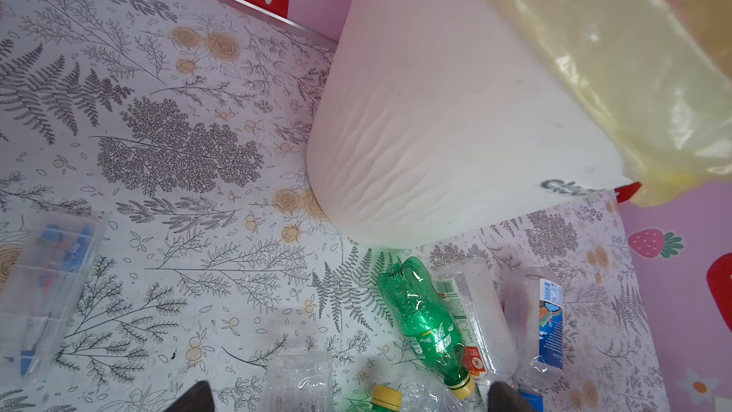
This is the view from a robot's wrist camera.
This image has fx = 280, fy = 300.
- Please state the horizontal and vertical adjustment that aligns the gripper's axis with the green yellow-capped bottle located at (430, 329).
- 9 centimetres to the right, 14 centimetres down
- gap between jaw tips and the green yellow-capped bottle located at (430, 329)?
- 24 centimetres
